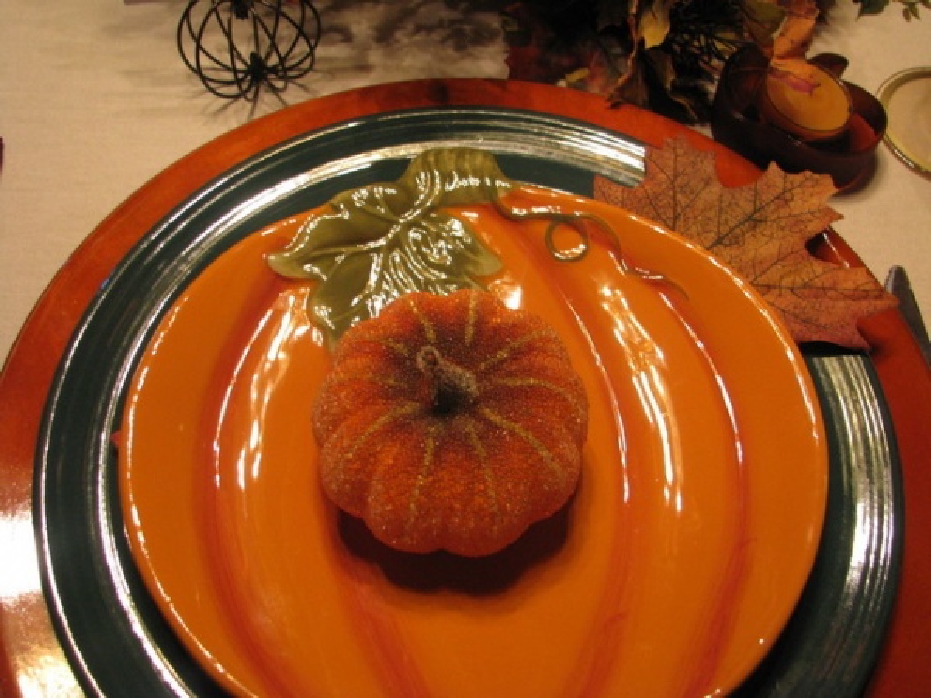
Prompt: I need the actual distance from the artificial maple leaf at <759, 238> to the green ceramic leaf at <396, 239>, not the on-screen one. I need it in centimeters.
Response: Approximately 12.2 centimetres.

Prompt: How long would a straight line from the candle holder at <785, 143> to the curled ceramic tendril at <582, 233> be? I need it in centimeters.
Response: Approximately 9.4 centimetres.

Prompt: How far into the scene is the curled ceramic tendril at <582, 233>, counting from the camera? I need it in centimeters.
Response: Approximately 36.3 centimetres.

